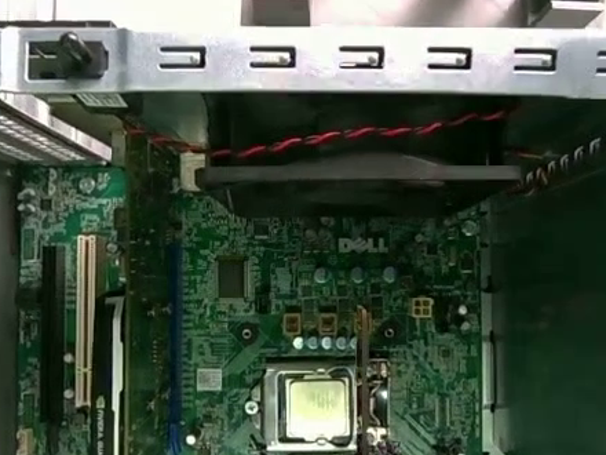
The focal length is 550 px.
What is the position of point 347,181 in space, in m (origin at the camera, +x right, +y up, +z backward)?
(0.013, 0.013, -0.153)

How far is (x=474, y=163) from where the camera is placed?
0.500 feet

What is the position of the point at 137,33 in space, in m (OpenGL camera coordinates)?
(-0.041, 0.048, -0.139)

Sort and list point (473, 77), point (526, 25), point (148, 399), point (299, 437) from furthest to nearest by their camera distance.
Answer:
point (526, 25) → point (299, 437) → point (148, 399) → point (473, 77)

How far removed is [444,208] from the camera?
224 millimetres

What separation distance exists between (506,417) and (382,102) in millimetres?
196

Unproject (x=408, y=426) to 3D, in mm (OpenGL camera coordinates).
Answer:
(56, -105, -281)

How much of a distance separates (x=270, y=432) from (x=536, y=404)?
13.1 cm

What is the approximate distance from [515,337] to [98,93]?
0.213 meters

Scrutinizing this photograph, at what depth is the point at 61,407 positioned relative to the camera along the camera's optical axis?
279mm

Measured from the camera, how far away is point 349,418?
27.5 centimetres

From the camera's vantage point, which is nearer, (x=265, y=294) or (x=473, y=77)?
(x=473, y=77)

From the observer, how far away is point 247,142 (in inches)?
6.05

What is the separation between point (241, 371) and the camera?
0.286m

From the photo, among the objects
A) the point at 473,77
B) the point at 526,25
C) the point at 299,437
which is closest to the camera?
the point at 473,77

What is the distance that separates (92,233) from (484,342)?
218 millimetres

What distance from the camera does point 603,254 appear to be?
0.177 m

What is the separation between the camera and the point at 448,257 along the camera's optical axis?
0.948 ft

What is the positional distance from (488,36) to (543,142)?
0.255 feet

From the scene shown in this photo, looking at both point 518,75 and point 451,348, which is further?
point 451,348

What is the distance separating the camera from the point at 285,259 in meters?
0.290

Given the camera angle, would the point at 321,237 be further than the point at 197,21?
No

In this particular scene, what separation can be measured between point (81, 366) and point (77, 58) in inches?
7.25
